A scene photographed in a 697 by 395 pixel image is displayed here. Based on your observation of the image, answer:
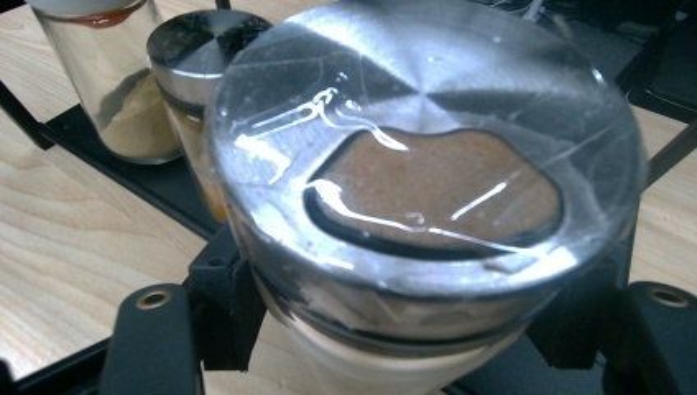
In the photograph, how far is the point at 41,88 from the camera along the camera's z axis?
288 millimetres

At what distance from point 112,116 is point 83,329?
113 millimetres

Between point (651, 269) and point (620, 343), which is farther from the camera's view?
point (651, 269)

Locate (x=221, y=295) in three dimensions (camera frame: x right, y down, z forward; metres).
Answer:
(-0.025, 0.019, 0.071)

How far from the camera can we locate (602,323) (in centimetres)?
7.3

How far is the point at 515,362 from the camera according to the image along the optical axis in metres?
0.176

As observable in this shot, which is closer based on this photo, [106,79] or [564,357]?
[564,357]

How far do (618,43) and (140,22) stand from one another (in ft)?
7.525

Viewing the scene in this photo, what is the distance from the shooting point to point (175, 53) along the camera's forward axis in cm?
14.1

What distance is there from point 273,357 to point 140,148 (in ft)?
0.475

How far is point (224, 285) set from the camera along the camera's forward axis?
7.1cm

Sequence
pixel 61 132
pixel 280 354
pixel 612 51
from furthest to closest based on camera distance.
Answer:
pixel 612 51 > pixel 61 132 > pixel 280 354

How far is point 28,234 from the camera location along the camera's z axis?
0.210 m

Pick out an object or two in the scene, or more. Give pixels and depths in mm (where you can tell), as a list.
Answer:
- glass spice jar (428, 181)
- metal lid (198, 50): 141 mm
- taller jar (107, 74): 178 mm

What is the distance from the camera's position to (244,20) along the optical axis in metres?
0.151

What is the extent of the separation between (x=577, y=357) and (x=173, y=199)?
215 millimetres

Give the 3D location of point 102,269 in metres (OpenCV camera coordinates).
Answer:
(-0.138, 0.040, 0.199)

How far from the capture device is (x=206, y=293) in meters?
0.071
